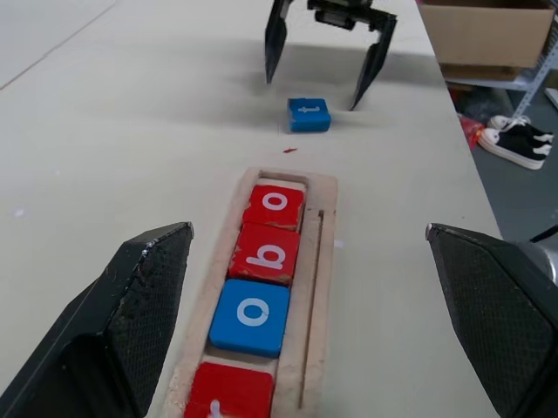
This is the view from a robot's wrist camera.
(1) Which is further off, the spot at pixel x=389, y=275 or the spot at pixel x=333, y=23?
a. the spot at pixel x=389, y=275
b. the spot at pixel x=333, y=23
Solution: b
(2) Which is further off, the spot at pixel x=210, y=209 or the spot at pixel x=192, y=127?
a. the spot at pixel x=210, y=209
b. the spot at pixel x=192, y=127
Solution: b
(3) Which is further off, the spot at pixel x=425, y=117 or the spot at pixel x=531, y=389?
a. the spot at pixel x=531, y=389
b. the spot at pixel x=425, y=117
Solution: b
(4) What depth does the camera see the spot at pixel x=318, y=398 at?
a. 51.8 centimetres
b. 102.0 centimetres
c. 26.3 centimetres
d. 13.4 centimetres
Solution: d
(5) Measure the straight-line distance from the spot at pixel x=210, y=209 to the spot at pixel x=389, y=275.
a. 6.8 centimetres
b. 10.7 centimetres
Solution: b
(6) From the spot at pixel x=333, y=23, how far is the spot at pixel x=192, y=127?
a. 6.2 centimetres
b. 13.6 centimetres
c. 9.1 centimetres
Solution: b
(7) How far from the spot at pixel x=318, y=398 is the spot at pixel x=425, y=117?
a. 11.6 centimetres
b. 23.9 centimetres
Solution: b
